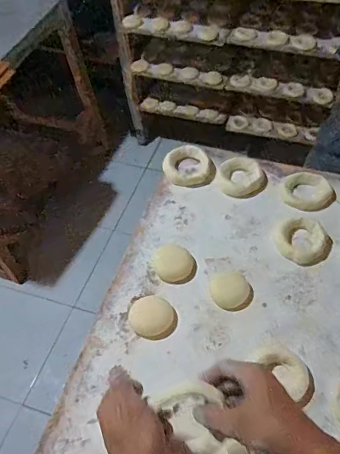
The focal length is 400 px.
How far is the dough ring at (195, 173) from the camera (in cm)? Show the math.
Opposite edges: (162, 166), (214, 166)
Physical size ≈ 9.1 cm
Size in pixels = 214 - 162 = 52 px
Distance = focal length × physical size / size in pixels = 400 × 9.1 / 52 = 70.0 cm
